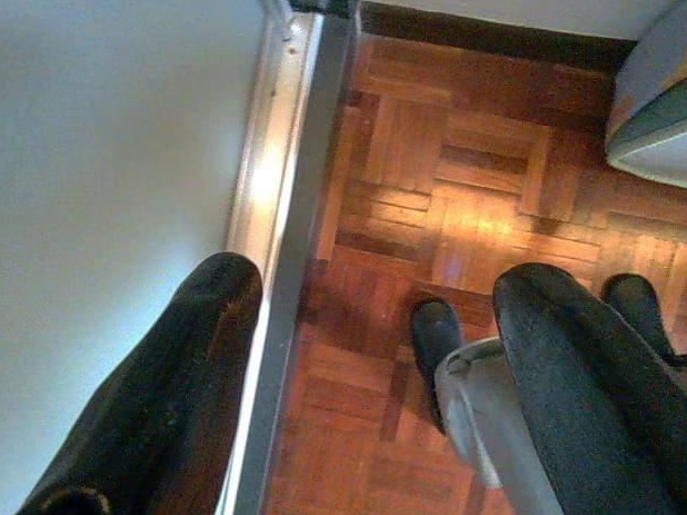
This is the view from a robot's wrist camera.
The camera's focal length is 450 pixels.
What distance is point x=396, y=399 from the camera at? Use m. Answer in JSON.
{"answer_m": 0.666}
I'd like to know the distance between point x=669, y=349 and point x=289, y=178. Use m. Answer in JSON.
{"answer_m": 0.556}
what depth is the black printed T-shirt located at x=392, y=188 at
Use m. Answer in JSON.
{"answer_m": null}
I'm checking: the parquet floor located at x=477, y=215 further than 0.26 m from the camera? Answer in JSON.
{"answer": true}
